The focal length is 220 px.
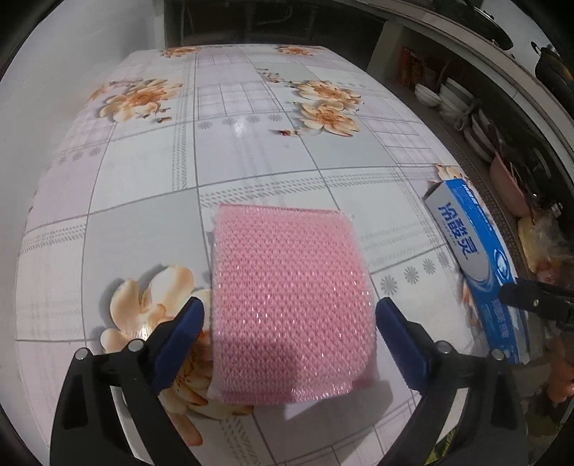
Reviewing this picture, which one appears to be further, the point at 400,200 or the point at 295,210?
the point at 400,200

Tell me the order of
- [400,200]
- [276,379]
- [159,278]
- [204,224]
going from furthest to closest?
[400,200], [204,224], [159,278], [276,379]

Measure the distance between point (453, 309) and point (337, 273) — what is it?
126 mm

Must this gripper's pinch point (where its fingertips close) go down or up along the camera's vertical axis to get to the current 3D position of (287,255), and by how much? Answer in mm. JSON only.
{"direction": "up", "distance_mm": 28}

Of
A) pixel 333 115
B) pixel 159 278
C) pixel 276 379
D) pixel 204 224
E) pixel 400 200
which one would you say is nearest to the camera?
pixel 276 379

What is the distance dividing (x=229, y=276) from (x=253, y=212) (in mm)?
40

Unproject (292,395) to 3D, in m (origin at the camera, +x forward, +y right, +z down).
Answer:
(0.086, 0.003, 0.073)

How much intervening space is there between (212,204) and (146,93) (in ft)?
0.798

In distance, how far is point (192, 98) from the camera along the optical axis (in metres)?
0.212

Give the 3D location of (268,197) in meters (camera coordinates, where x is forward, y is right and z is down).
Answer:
(0.158, -0.014, -0.032)

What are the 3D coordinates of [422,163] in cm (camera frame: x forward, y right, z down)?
(22.3, 16.7, -9.6)

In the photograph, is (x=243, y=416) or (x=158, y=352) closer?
(x=158, y=352)

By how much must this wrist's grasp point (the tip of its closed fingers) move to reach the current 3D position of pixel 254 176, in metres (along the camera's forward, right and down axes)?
(0.034, -0.025, -0.085)

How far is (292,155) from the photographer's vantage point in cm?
18.3

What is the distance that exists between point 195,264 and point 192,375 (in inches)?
2.63

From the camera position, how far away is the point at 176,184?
0.491ft

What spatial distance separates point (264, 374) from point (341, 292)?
54mm

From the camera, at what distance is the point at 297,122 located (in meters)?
0.211

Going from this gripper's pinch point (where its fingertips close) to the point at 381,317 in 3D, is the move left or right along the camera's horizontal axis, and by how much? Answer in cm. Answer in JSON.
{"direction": "right", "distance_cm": 4.8}

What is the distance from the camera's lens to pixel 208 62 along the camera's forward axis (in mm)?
284

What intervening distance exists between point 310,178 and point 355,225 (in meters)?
0.053

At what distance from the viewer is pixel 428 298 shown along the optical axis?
14.2 centimetres

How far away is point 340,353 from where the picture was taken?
94mm

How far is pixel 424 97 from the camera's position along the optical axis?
620 mm

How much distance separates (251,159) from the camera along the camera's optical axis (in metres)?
0.173

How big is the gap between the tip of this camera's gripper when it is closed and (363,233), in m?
0.075

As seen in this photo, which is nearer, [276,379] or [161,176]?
[276,379]
